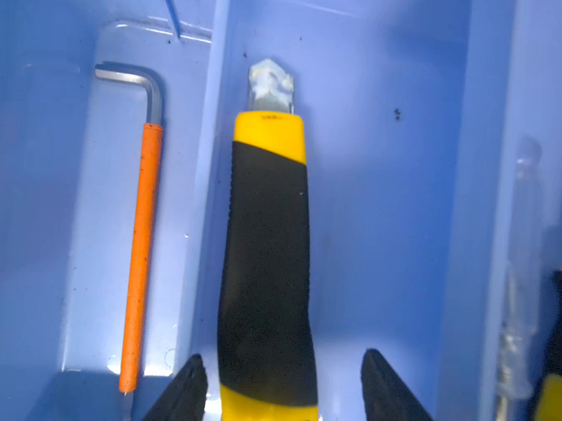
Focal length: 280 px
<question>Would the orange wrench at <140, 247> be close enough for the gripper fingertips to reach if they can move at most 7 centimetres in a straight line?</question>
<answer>No.</answer>
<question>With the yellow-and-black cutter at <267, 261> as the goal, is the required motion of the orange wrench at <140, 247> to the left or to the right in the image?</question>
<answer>right</answer>
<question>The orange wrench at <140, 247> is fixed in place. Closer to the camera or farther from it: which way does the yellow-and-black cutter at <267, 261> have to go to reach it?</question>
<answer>farther</answer>
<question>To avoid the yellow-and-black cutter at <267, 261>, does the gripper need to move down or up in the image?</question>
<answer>down</answer>
